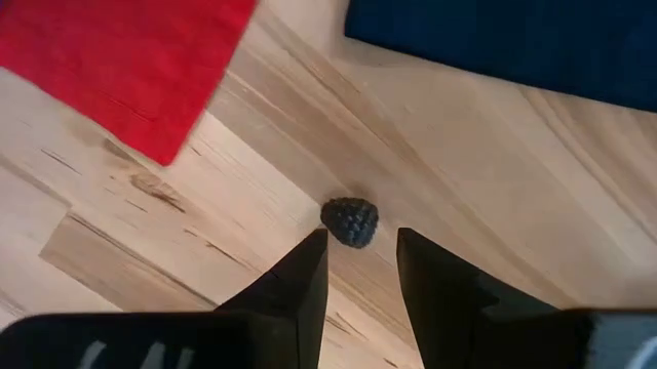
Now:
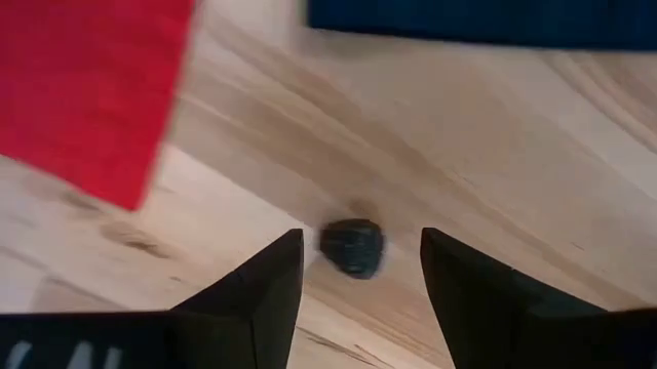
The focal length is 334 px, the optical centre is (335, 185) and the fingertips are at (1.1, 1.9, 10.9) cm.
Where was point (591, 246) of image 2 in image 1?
[538, 248]
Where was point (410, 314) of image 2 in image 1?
[385, 288]
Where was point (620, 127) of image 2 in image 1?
[574, 157]
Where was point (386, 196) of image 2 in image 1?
[382, 182]
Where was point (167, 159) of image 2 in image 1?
[202, 123]
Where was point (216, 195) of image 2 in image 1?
[238, 161]
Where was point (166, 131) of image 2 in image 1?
[209, 100]
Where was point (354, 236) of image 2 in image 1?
[353, 211]
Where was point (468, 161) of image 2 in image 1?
[452, 164]
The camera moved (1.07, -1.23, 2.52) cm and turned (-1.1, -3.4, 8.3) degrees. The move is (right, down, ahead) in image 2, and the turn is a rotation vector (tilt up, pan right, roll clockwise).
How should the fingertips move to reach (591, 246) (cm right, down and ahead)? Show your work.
In image 1: (538, 248)
Lens distortion: small
Without the rotation = (538, 248) rotated by (1.1, 3.4, -8.3) degrees = (572, 211)
Disparity in y = 211 - 246 = -35 px
Pixels from centre = 211 - 185 = 26 px
Depth = (focal length * move down - pixels from centre * move ahead) / disparity = (334 * (-1.23) - 26 * 2.52) / (-35) = (-410.82 - 65.52) / (-35) = -476.34 / (-35) = 13.6 cm
Right of the camera ~ 10.6 cm
Down from the camera ~ 2.5 cm
From the fingertips = (right, down, depth) - fingertips = (10.6, 2.5, 13.6) - (1.1, 1.9, 10.9) = (9.5, 0.6, 2.7) cm
Between the fingers? no
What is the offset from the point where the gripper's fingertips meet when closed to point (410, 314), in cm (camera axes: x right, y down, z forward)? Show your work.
In image 1: (385, 288)
Lens distortion: small
Without the rotation = (385, 288) rotated by (1.1, 3.4, -8.3) degrees = (419, 272)
Disparity in y = 272 - 314 = -42 px
Pixels from centre = 272 - 185 = 87 px
Depth = (focal length * move down - pixels from centre * move ahead) / disparity = (334 * (-1.23) - 87 * 2.52) / (-42) = (-410.82 - 219.24) / (-42) = -630.06 / (-42) = 15.0 cm
Right of the camera = (x - centre x) * depth / focal length = (410 - 335) * 15.0 / 334 = 3.4 cm
Down from the camera = (y - centre y) * depth / focal length = (314 - 185) * 15.0 / 334 = 5.8 cm
From the fingertips = (right, down, depth) - fingertips = (3.4, 5.8, 15.0) - (1.1, 1.9, 10.9) = (2.3, 3.9, 4.1) cm
Between the fingers? no
